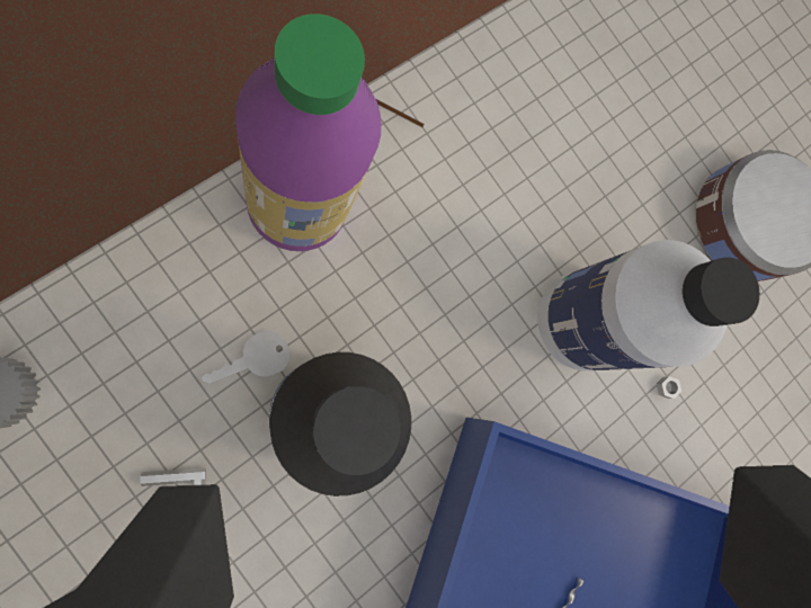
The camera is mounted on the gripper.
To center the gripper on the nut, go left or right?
right

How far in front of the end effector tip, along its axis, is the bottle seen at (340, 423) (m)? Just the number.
0.108

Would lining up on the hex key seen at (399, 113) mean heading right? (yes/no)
no

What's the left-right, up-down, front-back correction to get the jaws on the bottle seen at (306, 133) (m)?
0.046 left, then 0.059 up, then 0.155 forward

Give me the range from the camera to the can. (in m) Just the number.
0.399

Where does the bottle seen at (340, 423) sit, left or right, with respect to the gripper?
left

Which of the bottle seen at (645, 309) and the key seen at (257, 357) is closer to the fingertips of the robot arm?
bottle

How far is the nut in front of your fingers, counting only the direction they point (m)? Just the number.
0.288

